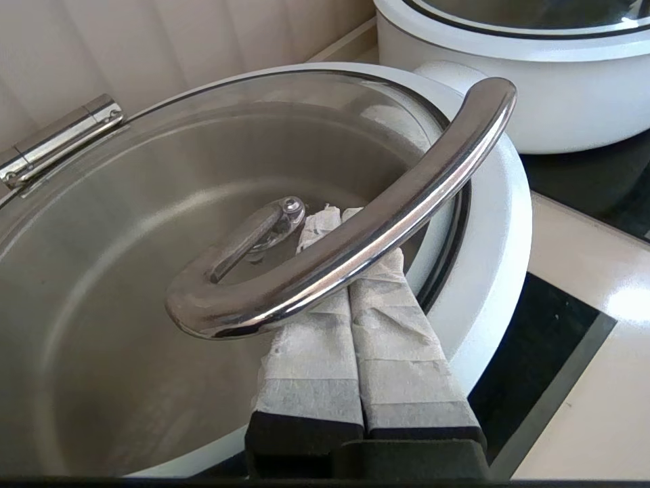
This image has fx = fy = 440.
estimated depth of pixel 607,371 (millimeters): 303
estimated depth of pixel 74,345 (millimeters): 316
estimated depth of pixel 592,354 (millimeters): 312
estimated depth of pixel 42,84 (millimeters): 385
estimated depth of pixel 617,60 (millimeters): 342
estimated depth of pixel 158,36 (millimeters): 434
